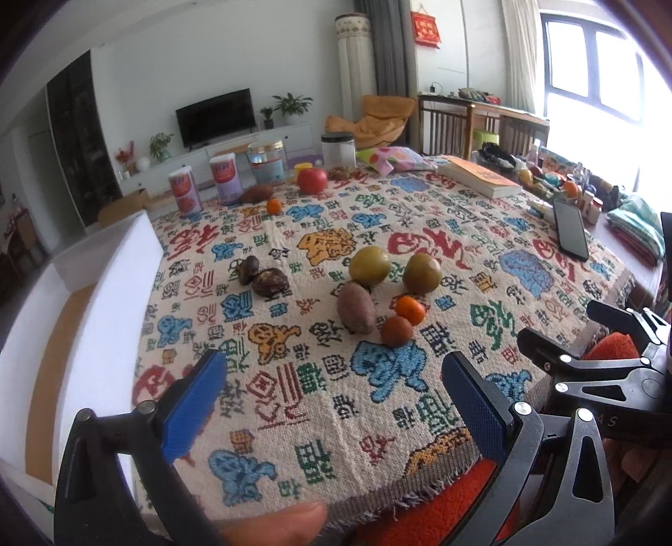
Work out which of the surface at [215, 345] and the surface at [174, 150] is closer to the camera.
the surface at [215, 345]
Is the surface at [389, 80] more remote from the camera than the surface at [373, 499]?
yep
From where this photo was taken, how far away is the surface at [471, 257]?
0.348 m
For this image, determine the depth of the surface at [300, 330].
0.279 m
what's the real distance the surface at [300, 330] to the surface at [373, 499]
0.189 m
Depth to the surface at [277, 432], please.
0.194 m
